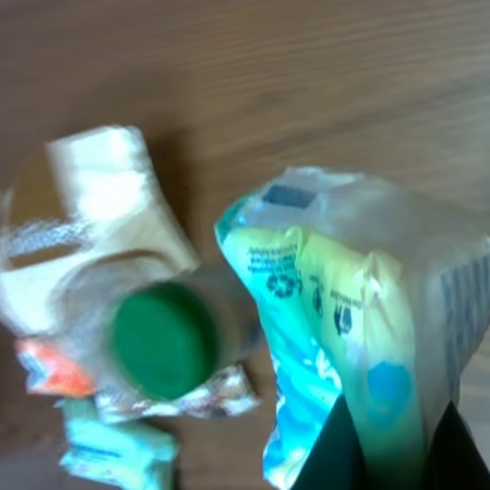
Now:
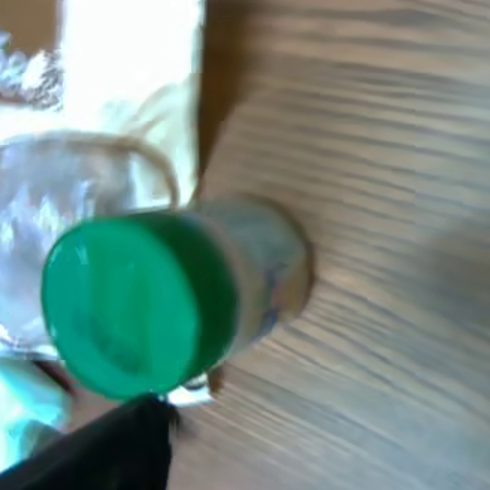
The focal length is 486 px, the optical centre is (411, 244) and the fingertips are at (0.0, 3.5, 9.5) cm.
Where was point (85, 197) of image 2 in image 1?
[124, 293]
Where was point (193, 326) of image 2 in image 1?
[186, 339]
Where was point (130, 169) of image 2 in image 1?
[141, 267]
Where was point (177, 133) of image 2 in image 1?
[160, 234]
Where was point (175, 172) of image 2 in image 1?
[172, 258]
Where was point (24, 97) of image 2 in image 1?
[73, 248]
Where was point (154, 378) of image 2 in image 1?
[181, 380]
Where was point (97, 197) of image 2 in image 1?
[131, 290]
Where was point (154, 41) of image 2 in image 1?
[117, 187]
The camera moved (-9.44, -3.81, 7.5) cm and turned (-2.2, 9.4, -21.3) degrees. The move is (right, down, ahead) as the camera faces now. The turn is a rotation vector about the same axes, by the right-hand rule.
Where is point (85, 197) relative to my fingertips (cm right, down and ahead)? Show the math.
Same point in image 1: (124, 293)
Lens distortion: small
With the camera's turn undone = (124, 293) rotated by (2.2, -9.4, 21.3) degrees = (11, 143)
Shift in x = 11 − 85 = -74 px
Pixels from centre = 11 − 411 = -400 px
Depth = (focal length × move right − pixels from centre × move ahead) ÷ shift = (486 × (-9.44) − (-400) × 7.5) ÷ (-74) = (-4587.84 − (-3000)) ÷ (-74) = -1587.84 ÷ (-74) = 21.5 cm
Right of the camera ≈ -14.6 cm
Down from the camera ≈ -2.1 cm
Offset = (right, down, depth) − fingertips = (-14.6, -2.1, 21.5) − (0.0, 3.5, 9.5) = (-14.6, -5.6, 12.0) cm
Would closing now pinch that exact spot? no
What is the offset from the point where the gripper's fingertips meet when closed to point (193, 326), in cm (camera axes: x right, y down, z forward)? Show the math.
Same point in image 1: (186, 339)
Lens distortion: small
With the camera's turn undone = (186, 339) rotated by (2.2, -9.4, 21.3) degrees = (64, 217)
Shift in x = 64 − 193 = -129 px
Pixels from centre = 64 − 411 = -347 px
Depth = (focal length × move right − pixels from centre × move ahead) ÷ shift = (486 × (-9.44) − (-347) × 7.5) ÷ (-129) = (-4587.84 − (-2602.5)) ÷ (-129) = -1985.34 ÷ (-129) = 15.4 cm
Right of the camera = (x − centre x) × depth ÷ focal length = (193 − 411) × 15.4 ÷ 486 = -6.9 cm
Down from the camera = (y − centre y) × depth ÷ focal length = (326 − 244) × 15.4 ÷ 486 = 2.6 cm
Offset = (right, down, depth) − fingertips = (-6.9, 2.6, 15.4) − (0.0, 3.5, 9.5) = (-6.9, -0.9, 5.9) cm
Would closing now pinch that exact spot? no
